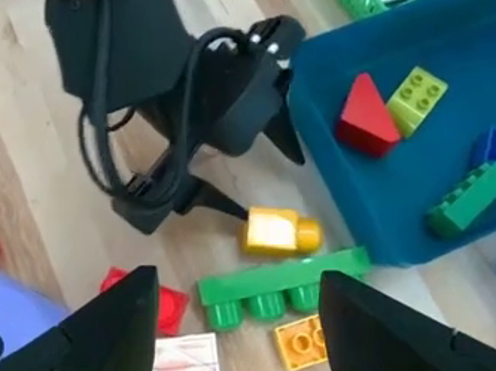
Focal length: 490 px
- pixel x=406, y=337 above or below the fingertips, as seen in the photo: Below
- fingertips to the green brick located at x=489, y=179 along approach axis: 25.8 cm
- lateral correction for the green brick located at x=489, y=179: Right by 21.6 cm
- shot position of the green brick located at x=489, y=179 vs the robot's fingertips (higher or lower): Higher
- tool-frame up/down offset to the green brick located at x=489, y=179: Down by 5.6 cm
